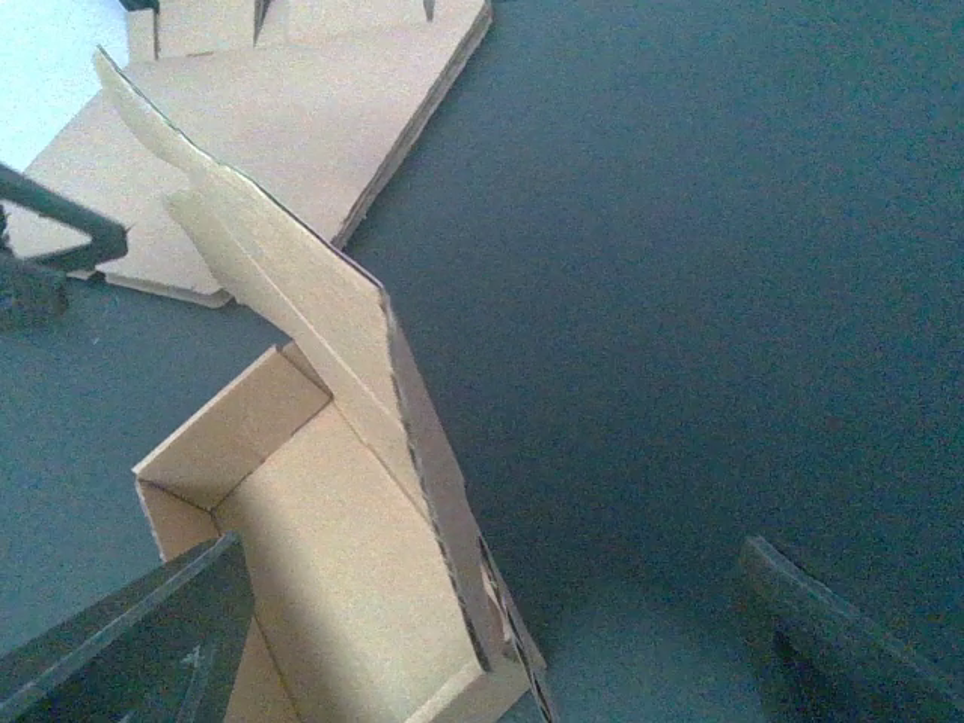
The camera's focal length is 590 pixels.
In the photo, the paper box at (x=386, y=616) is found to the left of the gripper.
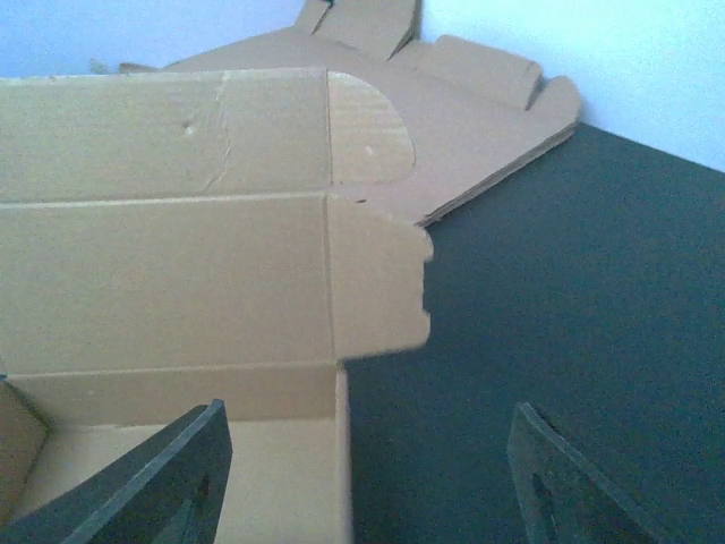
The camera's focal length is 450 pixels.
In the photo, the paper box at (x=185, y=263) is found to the left of the gripper.
